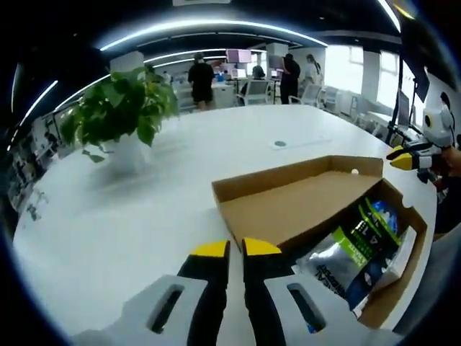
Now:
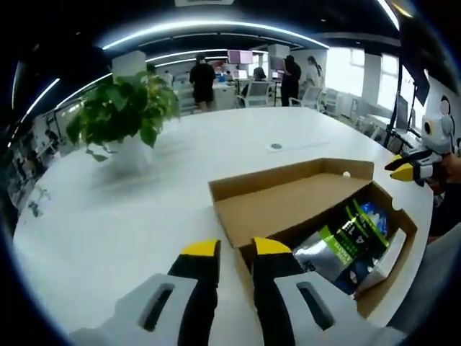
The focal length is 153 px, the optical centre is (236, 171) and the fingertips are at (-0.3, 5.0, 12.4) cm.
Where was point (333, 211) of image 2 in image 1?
[347, 211]
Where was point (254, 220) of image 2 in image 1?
[264, 222]
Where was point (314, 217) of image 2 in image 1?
[329, 218]
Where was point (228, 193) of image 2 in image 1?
[235, 193]
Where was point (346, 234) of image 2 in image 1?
[360, 235]
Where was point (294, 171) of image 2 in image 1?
[302, 169]
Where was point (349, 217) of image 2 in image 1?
[362, 216]
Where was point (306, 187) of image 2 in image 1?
[315, 186]
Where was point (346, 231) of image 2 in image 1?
[360, 231]
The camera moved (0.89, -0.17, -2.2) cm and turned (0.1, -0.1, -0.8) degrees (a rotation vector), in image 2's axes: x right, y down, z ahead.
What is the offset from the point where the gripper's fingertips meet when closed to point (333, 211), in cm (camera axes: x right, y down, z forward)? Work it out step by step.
In image 1: (347, 211)
Lens distortion: too large to triangulate
Depth by eye ≈ 18.5 cm
Right of the camera ≈ 14.3 cm
Down from the camera ≈ 5.8 cm
Offset = (right, down, depth) − fingertips = (14.3, 5.8, 18.5) − (-0.3, 5.0, 12.4) = (14.6, 0.8, 6.1) cm
Between the fingers? no
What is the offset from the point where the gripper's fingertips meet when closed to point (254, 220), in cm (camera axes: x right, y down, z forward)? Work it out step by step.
In image 1: (264, 222)
Lens distortion: small
Corrected for the turn = (264, 222) rotated by (-0.1, 0.1, 0.8) degrees = (264, 223)
Disparity in x = 264 − 254 = 10 px
Pixels from centre = 264 − 236 = 28 px
Depth = (focal length × move right − pixels from centre × move ahead) / disparity = (153 × 0.89 − 28 × (-2.2)) / 10 = (136.17 − (-61.6)) / 10 = 197.77 / 10 = 19.8 cm
Right of the camera ≈ 2.5 cm
Down from the camera ≈ 6.7 cm
Offset = (right, down, depth) − fingertips = (2.5, 6.7, 19.8) − (-0.3, 5.0, 12.4) = (2.8, 1.7, 7.4) cm
Between the fingers? no
